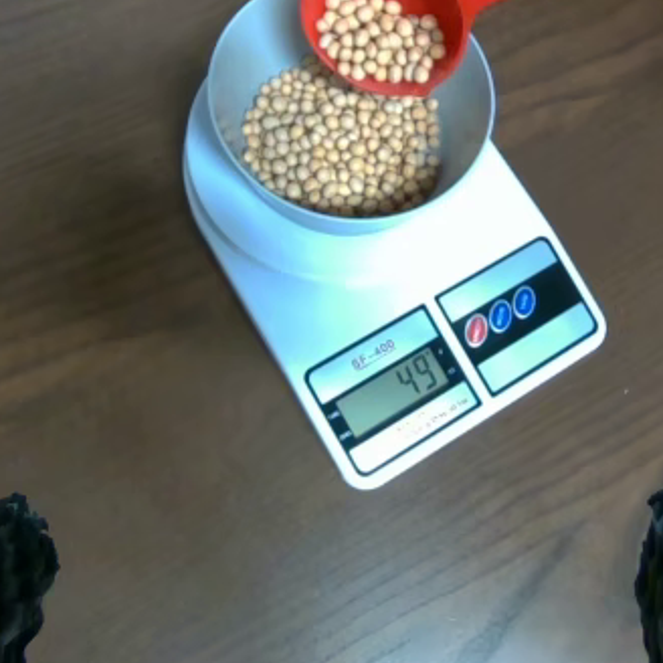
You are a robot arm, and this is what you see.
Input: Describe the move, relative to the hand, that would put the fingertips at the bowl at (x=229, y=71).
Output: 5.2 cm left, then 4.2 cm up, then 22.7 cm forward
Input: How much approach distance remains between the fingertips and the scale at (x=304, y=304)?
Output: approx. 20.8 cm
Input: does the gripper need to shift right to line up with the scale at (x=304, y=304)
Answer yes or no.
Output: no
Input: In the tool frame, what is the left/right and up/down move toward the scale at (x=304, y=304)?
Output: 2.2 cm left, then 6.0 cm down
